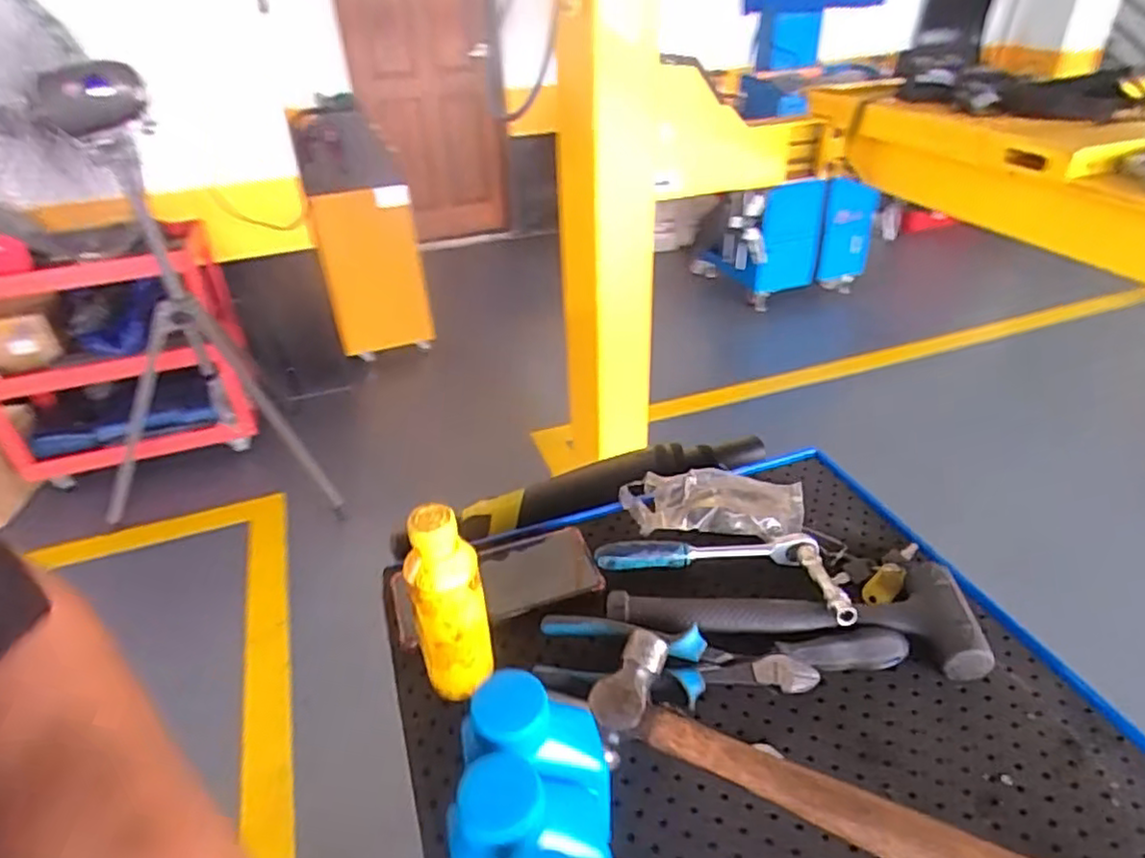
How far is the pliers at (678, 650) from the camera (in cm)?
49.0
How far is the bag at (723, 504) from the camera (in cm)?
63.5
